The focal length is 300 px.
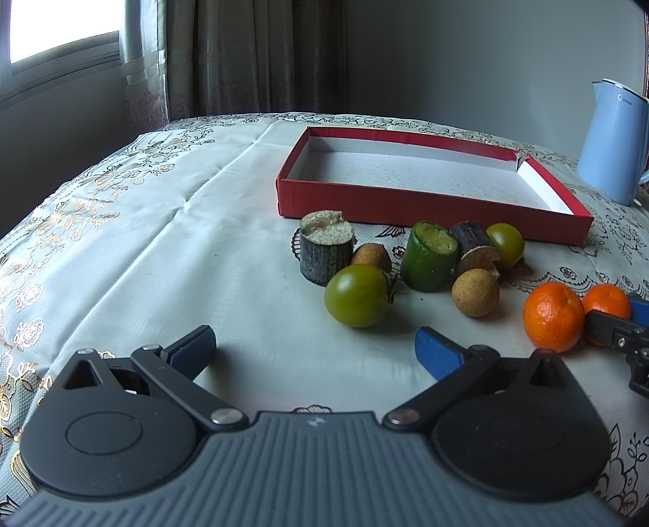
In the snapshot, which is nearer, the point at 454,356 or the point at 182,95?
the point at 454,356

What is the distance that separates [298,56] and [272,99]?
0.29m

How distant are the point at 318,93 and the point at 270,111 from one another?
0.35m

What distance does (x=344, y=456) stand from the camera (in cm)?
4.9

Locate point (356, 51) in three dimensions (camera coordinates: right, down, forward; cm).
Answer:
(17.3, -87.0, 106.4)

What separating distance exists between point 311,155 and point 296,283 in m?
0.23

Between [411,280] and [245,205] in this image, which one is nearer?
[411,280]

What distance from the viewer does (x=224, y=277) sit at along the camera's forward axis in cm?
19.1

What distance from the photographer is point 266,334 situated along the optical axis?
15.5 centimetres

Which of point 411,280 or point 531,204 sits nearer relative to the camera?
point 411,280

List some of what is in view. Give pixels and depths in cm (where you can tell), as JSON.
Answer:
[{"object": "green tomato", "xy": [357, 295], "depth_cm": 14.5}, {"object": "held orange", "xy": [607, 297]}]

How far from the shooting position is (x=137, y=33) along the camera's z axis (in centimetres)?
50.2

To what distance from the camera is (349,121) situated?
52.8cm

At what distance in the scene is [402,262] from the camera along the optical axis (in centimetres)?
18.9

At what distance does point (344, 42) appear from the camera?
1054 millimetres

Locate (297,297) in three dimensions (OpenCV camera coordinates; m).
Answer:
(-0.011, 0.024, 0.179)

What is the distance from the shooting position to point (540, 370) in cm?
7.4

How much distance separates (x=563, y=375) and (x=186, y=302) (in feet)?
0.62
